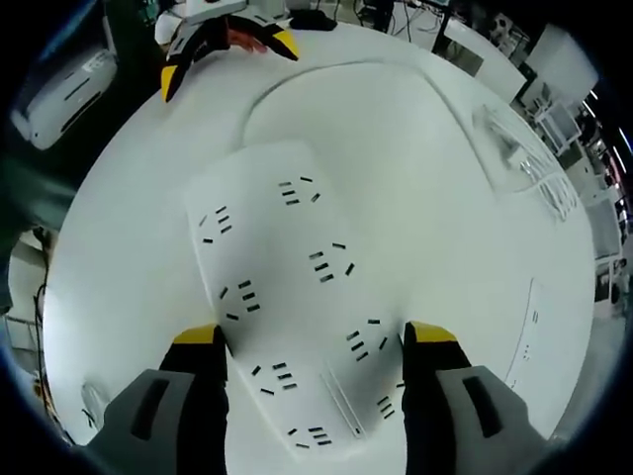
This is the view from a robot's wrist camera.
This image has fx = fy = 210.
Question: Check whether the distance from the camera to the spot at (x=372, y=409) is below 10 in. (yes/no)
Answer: yes

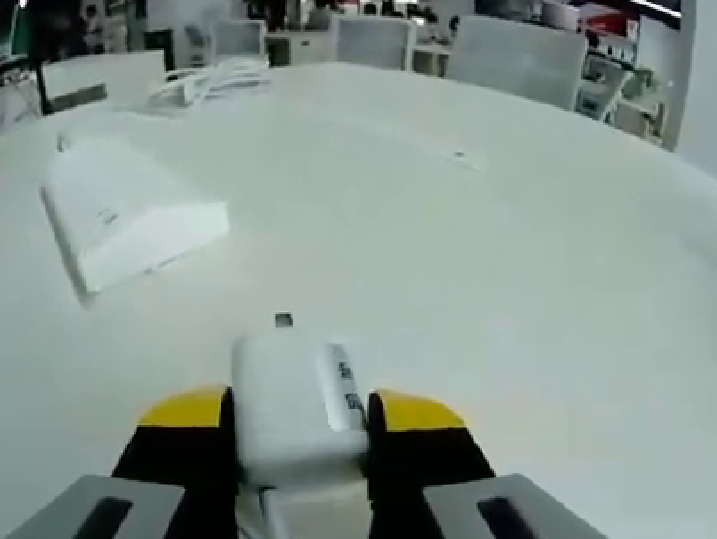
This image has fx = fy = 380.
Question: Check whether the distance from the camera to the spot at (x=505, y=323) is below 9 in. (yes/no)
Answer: yes

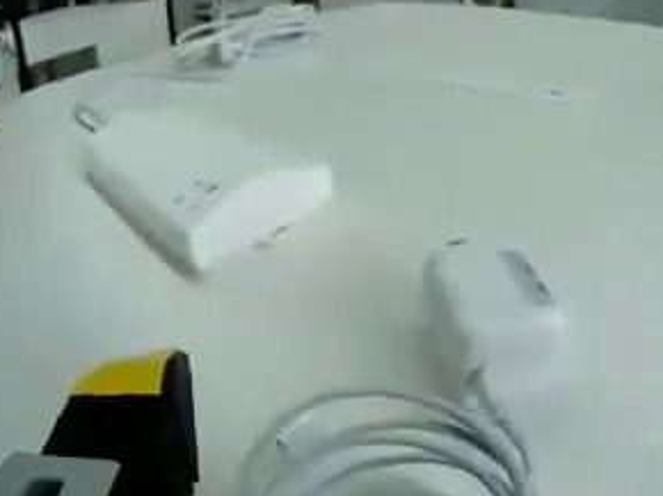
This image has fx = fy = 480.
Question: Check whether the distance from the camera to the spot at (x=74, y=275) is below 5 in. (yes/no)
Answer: no

